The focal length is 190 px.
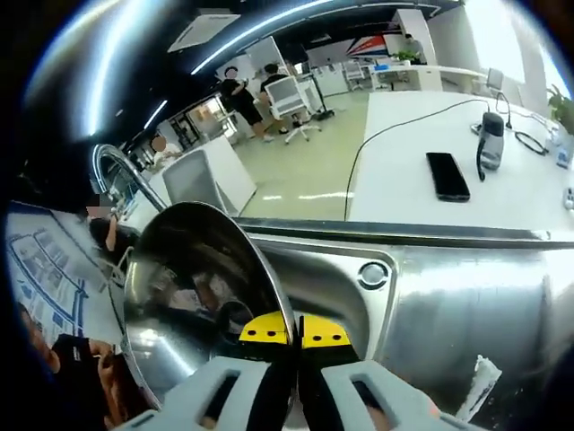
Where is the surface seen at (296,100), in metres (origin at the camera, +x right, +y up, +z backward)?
(-0.012, 1.659, -2.240)

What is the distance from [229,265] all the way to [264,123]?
3470 millimetres

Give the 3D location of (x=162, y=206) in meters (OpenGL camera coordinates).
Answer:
(-0.269, 0.029, -0.309)

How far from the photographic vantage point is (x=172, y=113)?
3417mm

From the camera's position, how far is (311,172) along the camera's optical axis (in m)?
1.964

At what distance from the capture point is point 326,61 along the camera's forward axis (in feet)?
10.739

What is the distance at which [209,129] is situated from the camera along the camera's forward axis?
380.2 centimetres

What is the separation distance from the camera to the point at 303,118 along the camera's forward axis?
2988 mm

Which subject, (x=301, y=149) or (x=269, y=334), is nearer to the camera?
(x=269, y=334)

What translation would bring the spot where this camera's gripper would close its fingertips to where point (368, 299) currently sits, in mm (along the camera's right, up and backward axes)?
(58, -22, -38)

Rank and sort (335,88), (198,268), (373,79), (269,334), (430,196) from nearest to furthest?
(269,334), (198,268), (430,196), (373,79), (335,88)

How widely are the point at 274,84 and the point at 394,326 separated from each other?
273.5 centimetres

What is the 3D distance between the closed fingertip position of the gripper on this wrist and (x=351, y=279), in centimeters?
8.1

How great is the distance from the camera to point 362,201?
13.89 inches

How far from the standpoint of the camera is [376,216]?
31.5cm

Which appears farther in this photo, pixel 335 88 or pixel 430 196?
pixel 335 88

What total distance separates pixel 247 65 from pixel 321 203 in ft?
11.884

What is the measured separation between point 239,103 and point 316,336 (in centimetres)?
364.5

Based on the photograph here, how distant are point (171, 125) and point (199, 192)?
4.650 m

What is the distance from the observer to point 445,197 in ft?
0.890

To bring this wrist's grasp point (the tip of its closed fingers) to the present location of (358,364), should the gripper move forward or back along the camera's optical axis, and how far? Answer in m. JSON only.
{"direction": "back", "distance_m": 0.076}

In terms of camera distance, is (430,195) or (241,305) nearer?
(241,305)

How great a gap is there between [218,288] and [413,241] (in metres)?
0.229

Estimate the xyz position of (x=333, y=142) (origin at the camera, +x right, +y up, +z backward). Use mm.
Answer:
(461, 1004, -2264)

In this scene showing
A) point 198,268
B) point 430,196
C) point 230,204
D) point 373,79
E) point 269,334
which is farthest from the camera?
point 373,79

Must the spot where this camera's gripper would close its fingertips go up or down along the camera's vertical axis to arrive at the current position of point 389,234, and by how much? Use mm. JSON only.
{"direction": "up", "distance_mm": 38}

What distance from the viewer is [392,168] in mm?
383
